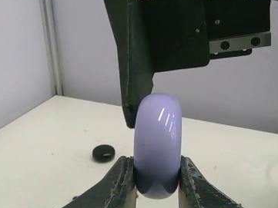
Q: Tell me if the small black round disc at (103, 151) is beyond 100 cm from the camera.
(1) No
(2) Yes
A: 1
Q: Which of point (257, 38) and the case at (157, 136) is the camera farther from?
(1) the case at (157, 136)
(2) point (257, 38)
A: 2
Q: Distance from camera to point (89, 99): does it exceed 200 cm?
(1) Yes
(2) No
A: 2
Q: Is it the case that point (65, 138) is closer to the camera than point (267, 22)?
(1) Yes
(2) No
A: 2
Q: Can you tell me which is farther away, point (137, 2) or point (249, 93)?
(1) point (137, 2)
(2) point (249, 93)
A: 2
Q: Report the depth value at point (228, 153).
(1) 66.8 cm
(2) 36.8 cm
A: 1
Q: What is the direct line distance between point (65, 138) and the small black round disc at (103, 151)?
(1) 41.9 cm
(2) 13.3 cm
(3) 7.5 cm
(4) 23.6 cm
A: 2
